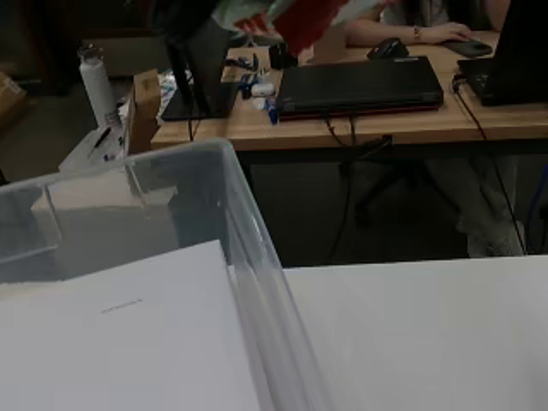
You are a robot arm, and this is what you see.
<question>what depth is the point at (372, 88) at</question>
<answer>112 cm</answer>
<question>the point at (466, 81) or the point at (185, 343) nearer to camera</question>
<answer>the point at (185, 343)</answer>
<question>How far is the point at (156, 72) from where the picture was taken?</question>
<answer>139 cm</answer>
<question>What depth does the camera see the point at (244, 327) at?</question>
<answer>40 cm</answer>
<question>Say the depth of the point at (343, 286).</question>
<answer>62 cm</answer>
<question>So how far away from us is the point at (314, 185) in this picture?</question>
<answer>219 cm</answer>
